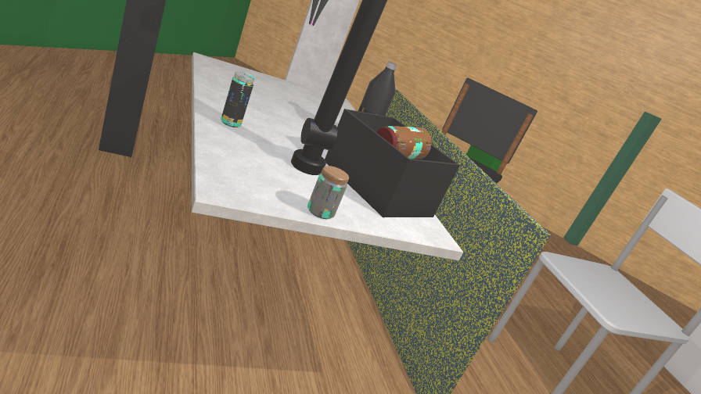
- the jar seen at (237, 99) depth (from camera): 1.4 metres
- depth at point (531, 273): 2.0 metres
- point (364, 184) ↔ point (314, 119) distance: 0.2 metres
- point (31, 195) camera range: 1.9 metres
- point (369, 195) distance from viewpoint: 1.3 metres
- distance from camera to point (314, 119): 1.3 metres
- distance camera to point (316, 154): 1.4 metres
